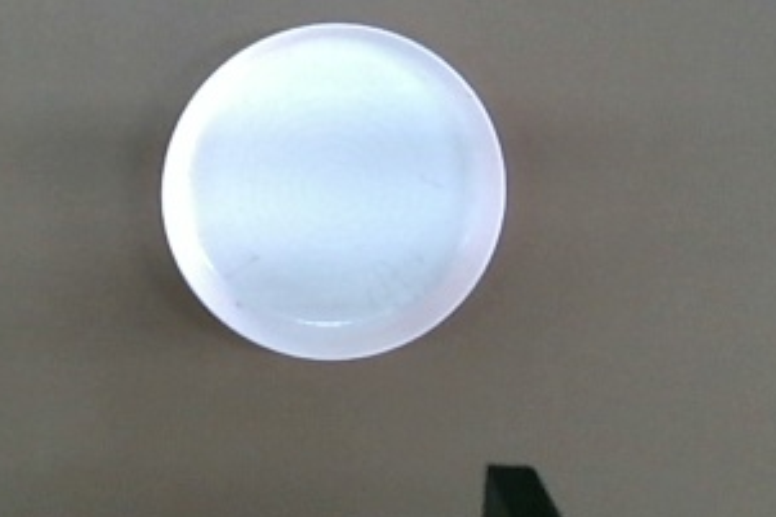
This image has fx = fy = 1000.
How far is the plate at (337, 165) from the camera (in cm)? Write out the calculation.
Real size ~ 18.4 cm
Edge pixels: (163, 191), (504, 191)
Apparent size = 504 - 163 = 341 px
Depth = focal length * real size / apparent size = 1000 * 18.4 / 341 = 54.0 cm
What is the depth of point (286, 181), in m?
0.546
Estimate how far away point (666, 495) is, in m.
0.581
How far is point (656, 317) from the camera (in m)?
0.564
